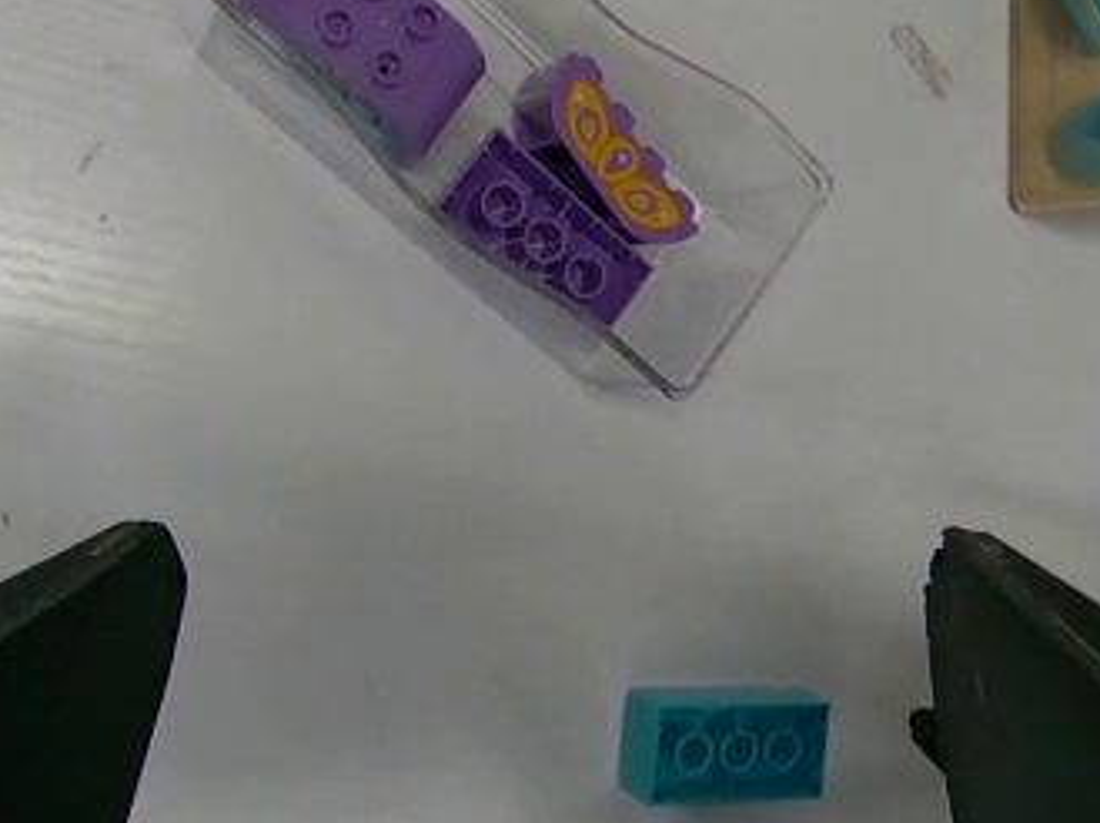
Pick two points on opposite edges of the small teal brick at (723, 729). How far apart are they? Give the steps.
True size ≈ 3.5 cm
Edge pixels: (723, 690), (723, 801)
Size in the image = 801 - 690 = 111 px
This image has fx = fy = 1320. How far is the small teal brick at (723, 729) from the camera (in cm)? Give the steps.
Distance from the camera = focal length · true size / size in the image = 1320 · 3.5 / 111 = 41.6 cm
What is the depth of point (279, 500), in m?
0.375
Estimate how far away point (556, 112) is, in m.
0.367
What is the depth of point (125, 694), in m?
0.138
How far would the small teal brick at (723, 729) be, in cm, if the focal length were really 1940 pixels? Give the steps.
Distance from the camera = focal length · true size / size in the image = 1940 · 3.5 / 111 = 61.2 cm
